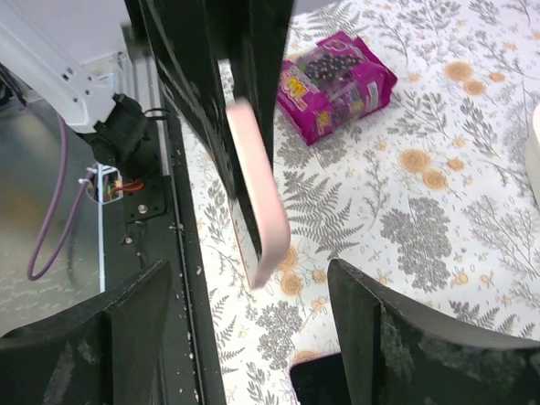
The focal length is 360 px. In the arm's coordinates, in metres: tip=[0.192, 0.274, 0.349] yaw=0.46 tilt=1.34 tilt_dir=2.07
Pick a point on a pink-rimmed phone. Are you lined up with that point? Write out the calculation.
Pink-rimmed phone: at (259, 215)
Spot straight below the gripper: (254, 282)
Offset right in the image ~ 0.008 m
Offset up in the image ~ 0.016 m
Image right, in the arm's axes = (cos(yaw), sin(yaw)) = (cos(0.46), sin(0.46)) = (0.896, 0.444)
Image up, in the arm's axes = (-sin(yaw), cos(yaw)) = (-0.444, 0.896)
Move = offset right * image right + offset up * image up = 0.008 * (0.896, 0.444) + 0.016 * (-0.444, 0.896) = (0.000, 0.018) m
New position = tip + move = (0.192, 0.274) + (0.000, 0.018) = (0.192, 0.292) m
Distance to move = sqrt(0.000**2 + 0.018**2) = 0.018 m
Lined up (within 0.02 m)? 0.018 < 0.02, so yes
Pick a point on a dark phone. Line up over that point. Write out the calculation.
Dark phone: at (319, 381)
Spot straight below the gripper: (254, 282)
Offset right in the image ~ 0.023 m
Offset up in the image ~ -0.028 m
Image right, in the arm's axes = (cos(yaw), sin(yaw)) = (cos(0.46), sin(0.46)) = (0.896, 0.444)
Image up, in the arm's axes = (-sin(yaw), cos(yaw)) = (-0.444, 0.896)
Move = offset right * image right + offset up * image up = 0.023 * (0.896, 0.444) + (-0.028) * (-0.444, 0.896) = (0.033, -0.015) m
New position = tip + move = (0.192, 0.274) + (0.033, -0.015) = (0.225, 0.259) m
Distance to move = sqrt(0.033**2 + (-0.015)**2) = 0.036 m
Lined up to begin with (within 0.02 m)? 0.036 >= 0.02, so no
